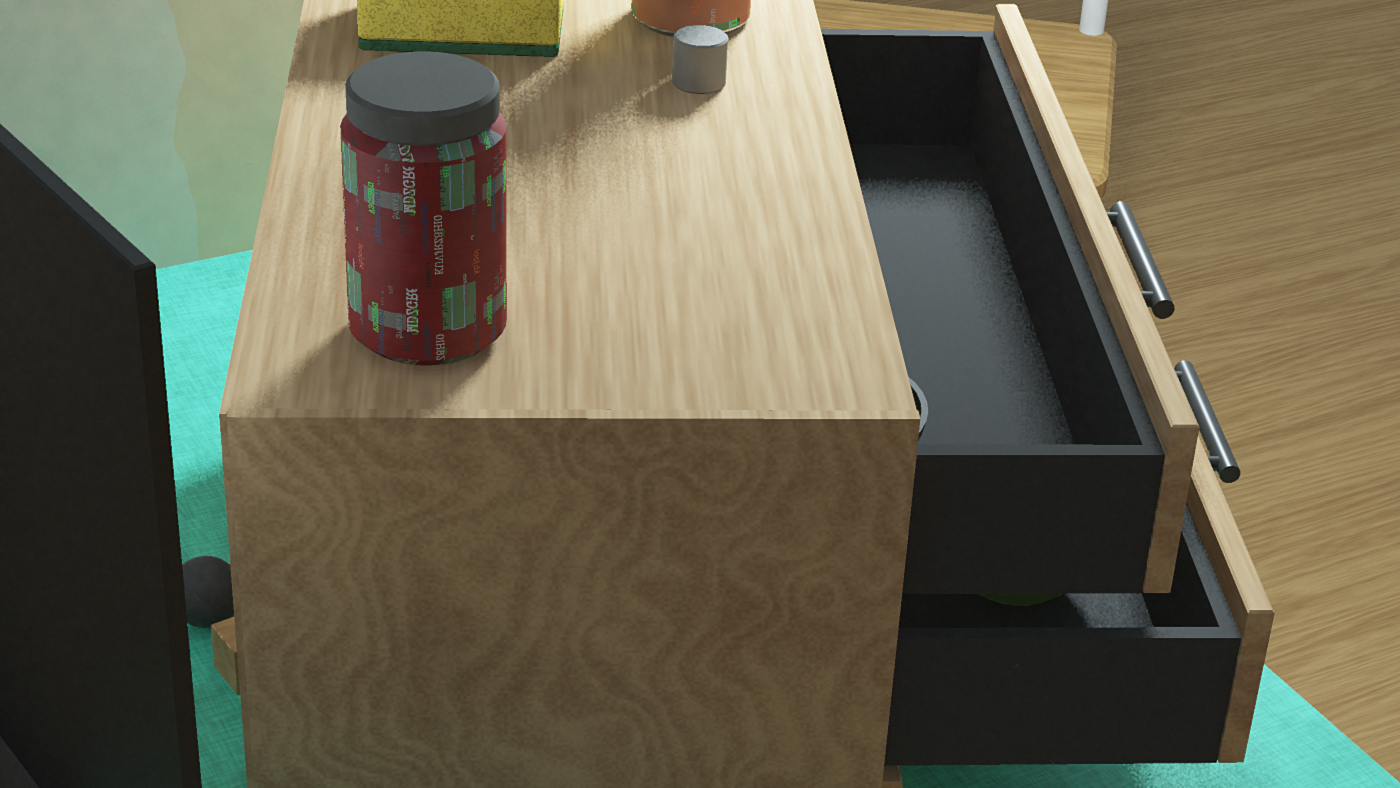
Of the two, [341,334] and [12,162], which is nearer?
[12,162]

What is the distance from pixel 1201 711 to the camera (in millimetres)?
1100

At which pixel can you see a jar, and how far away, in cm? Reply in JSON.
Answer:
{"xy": [425, 207], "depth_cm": 96.8}

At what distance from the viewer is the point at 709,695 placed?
106.3 cm

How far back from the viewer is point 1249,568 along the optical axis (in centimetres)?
109.6

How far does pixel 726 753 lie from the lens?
1.081 meters

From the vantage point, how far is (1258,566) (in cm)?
266.2

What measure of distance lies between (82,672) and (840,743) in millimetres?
331

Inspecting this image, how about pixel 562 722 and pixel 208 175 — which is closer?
pixel 562 722

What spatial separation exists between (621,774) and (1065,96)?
5.391 ft

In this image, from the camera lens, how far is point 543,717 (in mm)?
1064

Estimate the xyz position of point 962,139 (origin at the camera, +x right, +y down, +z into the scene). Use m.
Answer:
(0.155, -0.151, 1.431)

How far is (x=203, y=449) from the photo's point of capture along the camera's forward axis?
149.2 centimetres

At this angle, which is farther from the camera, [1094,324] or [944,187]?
[944,187]

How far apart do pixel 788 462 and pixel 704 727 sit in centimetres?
14.4

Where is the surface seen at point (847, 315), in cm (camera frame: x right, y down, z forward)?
(6.5, -3.5, 106.4)

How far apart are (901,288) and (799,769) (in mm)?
303

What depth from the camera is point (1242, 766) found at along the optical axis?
4.185 feet
